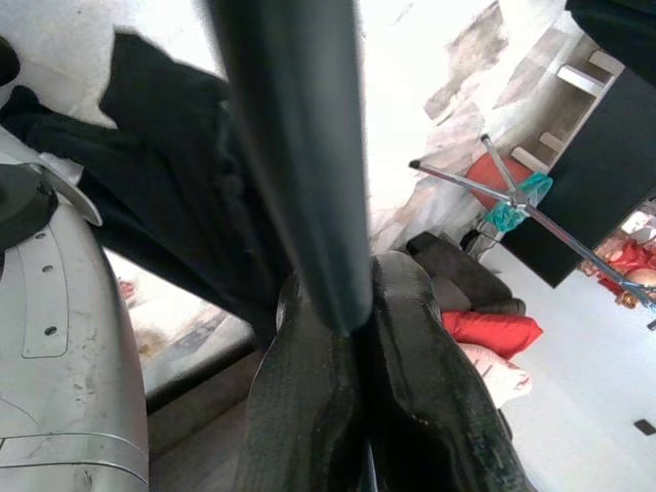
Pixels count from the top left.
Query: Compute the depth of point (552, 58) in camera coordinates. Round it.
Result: Around 131 cm
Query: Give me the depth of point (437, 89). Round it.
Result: Around 113 cm
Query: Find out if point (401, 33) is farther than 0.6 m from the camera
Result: Yes
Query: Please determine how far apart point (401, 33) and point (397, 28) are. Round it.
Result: Around 2 cm
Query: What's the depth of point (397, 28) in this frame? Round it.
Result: Around 87 cm
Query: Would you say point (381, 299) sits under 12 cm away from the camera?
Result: Yes
